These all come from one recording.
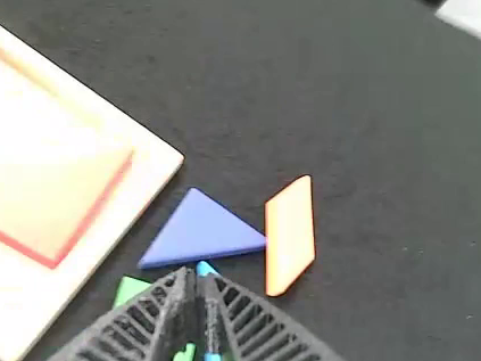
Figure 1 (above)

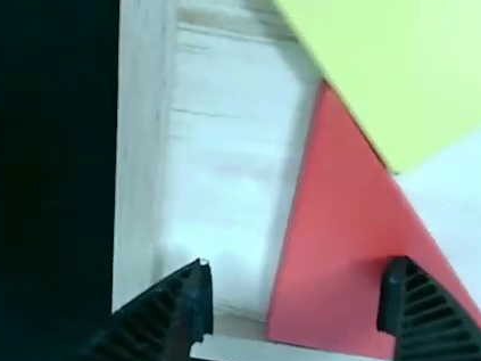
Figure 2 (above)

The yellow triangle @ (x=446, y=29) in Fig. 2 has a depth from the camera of 4.1 inches.
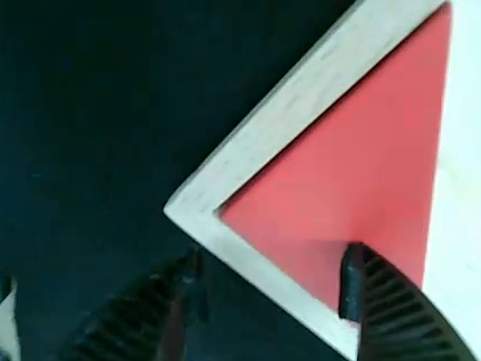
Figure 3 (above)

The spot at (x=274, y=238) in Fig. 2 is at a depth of 5.5 inches.
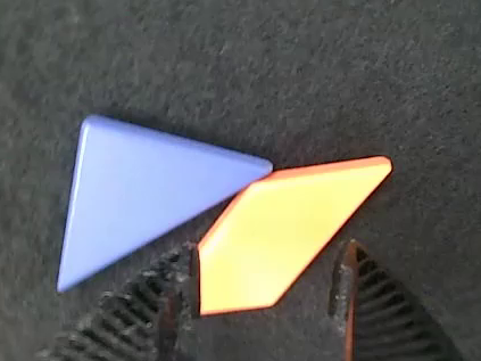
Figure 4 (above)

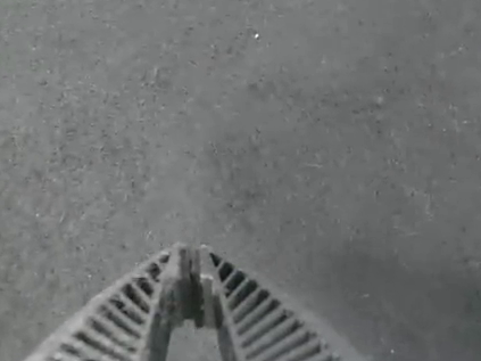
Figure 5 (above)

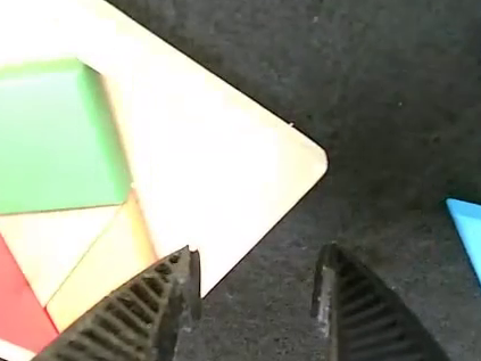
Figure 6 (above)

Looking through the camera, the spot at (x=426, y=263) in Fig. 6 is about 6.0 inches away.
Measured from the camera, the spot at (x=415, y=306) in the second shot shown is 4.0 inches away.
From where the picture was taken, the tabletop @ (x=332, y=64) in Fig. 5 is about 6.7 inches away.
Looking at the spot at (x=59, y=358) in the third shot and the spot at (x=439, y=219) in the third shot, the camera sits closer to the spot at (x=59, y=358) in the third shot.
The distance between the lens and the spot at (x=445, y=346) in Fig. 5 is 5.9 inches.
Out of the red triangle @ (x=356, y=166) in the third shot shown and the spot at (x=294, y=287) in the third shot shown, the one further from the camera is the spot at (x=294, y=287) in the third shot shown.
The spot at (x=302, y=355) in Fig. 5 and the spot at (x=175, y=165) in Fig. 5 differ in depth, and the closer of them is the spot at (x=302, y=355) in Fig. 5.
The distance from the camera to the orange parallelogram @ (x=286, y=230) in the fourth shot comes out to 5.4 inches.
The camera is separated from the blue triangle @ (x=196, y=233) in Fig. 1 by 9.3 inches.
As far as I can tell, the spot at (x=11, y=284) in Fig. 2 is 6.0 inches from the camera.
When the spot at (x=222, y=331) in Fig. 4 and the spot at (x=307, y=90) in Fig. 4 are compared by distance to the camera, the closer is the spot at (x=307, y=90) in Fig. 4.
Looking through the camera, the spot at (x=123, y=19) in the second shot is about 4.4 inches away.
